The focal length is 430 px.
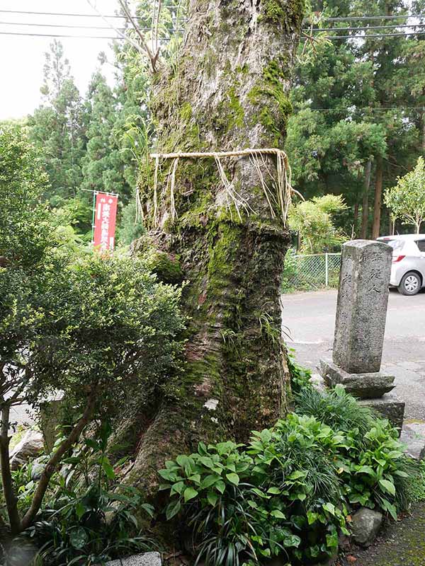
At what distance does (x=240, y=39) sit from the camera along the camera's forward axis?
293 cm

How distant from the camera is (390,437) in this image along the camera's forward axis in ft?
9.80

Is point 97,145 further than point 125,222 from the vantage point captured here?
Yes

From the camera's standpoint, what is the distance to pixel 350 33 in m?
18.9

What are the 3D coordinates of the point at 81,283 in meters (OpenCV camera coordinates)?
(-0.58, 0.00, 1.89)

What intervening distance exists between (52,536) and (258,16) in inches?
131

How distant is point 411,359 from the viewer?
6.51m

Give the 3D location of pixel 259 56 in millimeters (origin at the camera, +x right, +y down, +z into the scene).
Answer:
(319, -1538, 2893)

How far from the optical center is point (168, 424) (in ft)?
8.30

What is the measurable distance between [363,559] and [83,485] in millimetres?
1659

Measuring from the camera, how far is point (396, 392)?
5.09m

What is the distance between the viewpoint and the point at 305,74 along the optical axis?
53.6 ft

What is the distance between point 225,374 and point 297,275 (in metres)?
9.64

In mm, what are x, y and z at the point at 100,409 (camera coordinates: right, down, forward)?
(-567, 642, 2154)

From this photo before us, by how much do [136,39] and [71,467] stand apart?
3186 millimetres

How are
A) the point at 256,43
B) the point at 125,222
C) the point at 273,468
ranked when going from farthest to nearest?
the point at 125,222 → the point at 256,43 → the point at 273,468

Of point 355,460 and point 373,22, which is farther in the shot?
point 373,22

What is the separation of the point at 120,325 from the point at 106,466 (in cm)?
76

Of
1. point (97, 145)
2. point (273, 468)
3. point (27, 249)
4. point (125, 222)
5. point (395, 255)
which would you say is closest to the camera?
point (27, 249)

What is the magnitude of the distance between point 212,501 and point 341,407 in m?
1.45

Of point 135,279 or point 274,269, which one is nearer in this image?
point 135,279

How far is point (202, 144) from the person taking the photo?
9.52 feet

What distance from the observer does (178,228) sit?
9.57 ft
